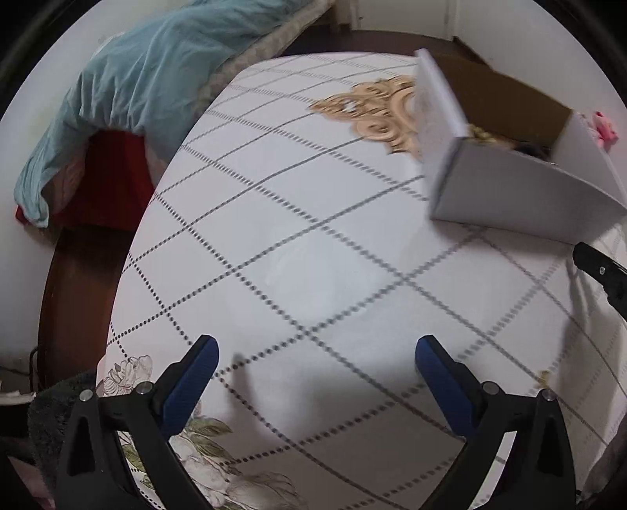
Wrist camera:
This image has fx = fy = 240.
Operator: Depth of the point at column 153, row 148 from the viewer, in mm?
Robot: 225 millimeters
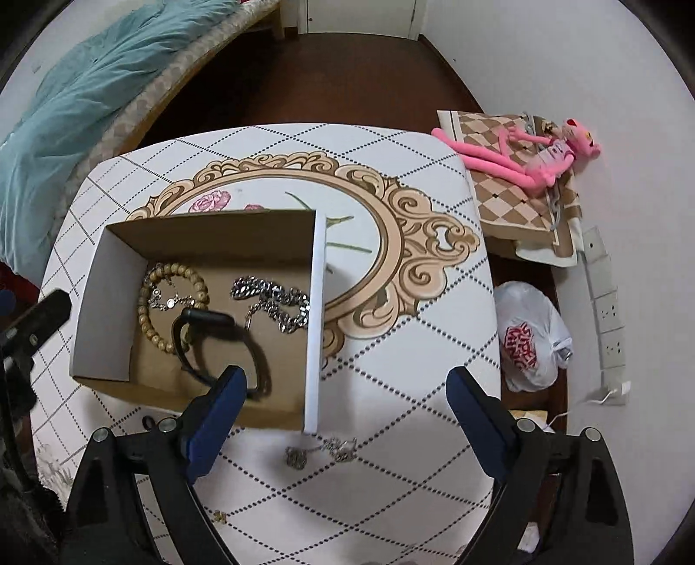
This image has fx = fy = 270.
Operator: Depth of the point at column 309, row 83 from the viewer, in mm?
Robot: 995 millimeters
